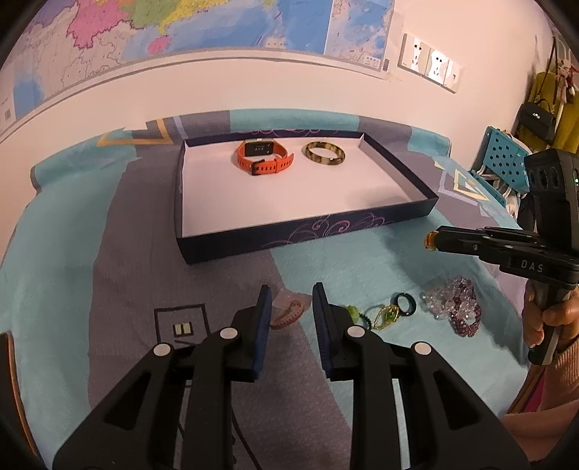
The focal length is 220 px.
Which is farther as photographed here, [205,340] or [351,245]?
[351,245]

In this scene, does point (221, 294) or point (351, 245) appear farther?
point (351, 245)

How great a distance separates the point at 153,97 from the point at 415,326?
452mm

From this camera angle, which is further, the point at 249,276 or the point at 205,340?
the point at 249,276

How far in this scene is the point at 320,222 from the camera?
0.187 meters

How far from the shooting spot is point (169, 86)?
0.258 meters

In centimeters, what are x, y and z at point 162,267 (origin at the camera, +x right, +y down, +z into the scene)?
(-10.6, 2.8, 16.1)

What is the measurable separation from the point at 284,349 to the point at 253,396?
4.0 centimetres

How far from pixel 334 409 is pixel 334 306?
0.258 feet

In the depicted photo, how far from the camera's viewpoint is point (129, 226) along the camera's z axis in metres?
0.183

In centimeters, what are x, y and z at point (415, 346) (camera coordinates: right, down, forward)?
(4.6, 4.2, 6.5)

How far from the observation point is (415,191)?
0.275 m

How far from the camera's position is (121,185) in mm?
223

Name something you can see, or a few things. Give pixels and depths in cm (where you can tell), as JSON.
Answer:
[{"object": "mottled bangle", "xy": [323, 154]}, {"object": "blue perforated crate", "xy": [504, 159]}, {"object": "orange watch", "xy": [262, 157]}, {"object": "pink bracelet", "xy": [287, 314]}, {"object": "black ring", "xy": [405, 306]}, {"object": "dark blue tray", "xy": [308, 233], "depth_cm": 19.4}]

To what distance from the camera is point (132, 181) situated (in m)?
0.230

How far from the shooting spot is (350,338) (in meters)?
0.075

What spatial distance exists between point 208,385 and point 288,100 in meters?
0.410

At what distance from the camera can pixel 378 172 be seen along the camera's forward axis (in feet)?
1.037
